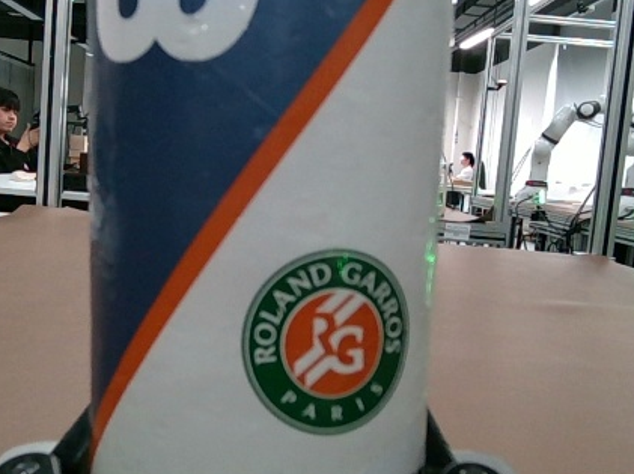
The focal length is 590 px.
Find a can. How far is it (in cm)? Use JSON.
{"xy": [265, 205], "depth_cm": 8.5}
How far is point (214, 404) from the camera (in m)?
0.089
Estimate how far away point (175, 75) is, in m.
0.084
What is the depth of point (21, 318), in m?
0.486
